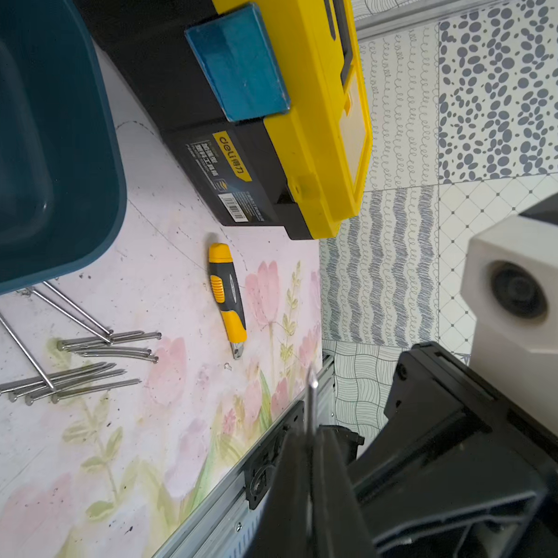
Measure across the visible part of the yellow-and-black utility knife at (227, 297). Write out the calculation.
Physical span: about 15.7 cm
Edge pixels: (215, 243), (241, 355)
Span in the image = sqrt((241 - 215)^2 + (355 - 243)^2) = 115 px
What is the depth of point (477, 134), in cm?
65.6
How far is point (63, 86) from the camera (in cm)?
20.0
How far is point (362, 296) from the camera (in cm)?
78.8
